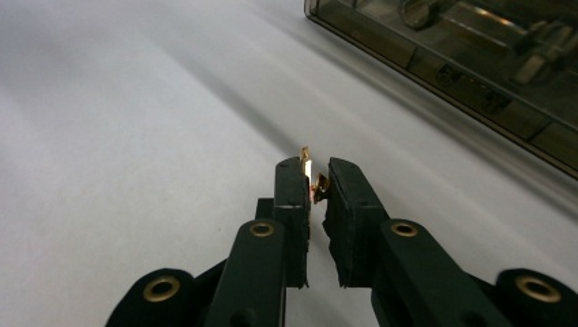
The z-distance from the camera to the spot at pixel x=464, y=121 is 15.8 centimeters.
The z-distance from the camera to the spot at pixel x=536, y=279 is 5.4 centimeters.
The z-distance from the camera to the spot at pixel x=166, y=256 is 11.3 centimeters.
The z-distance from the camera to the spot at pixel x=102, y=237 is 11.6 centimeters.
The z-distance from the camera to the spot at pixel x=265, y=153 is 14.1 centimeters.
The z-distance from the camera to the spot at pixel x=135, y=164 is 13.5 centimeters.
